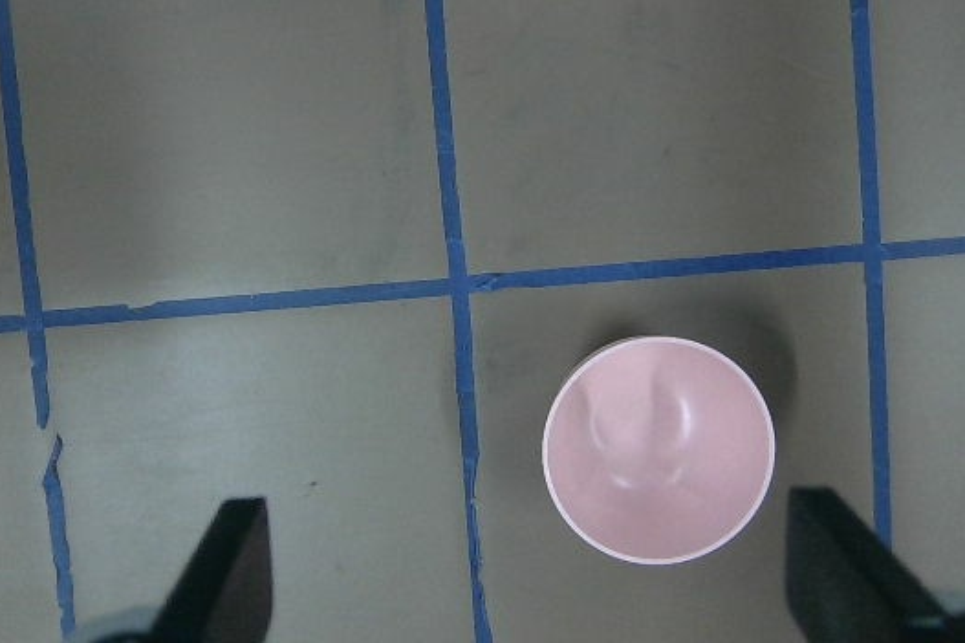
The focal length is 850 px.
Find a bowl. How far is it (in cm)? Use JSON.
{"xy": [658, 442], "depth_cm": 48.6}
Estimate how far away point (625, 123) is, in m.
0.478
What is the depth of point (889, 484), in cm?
49.2
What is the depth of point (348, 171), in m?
0.480
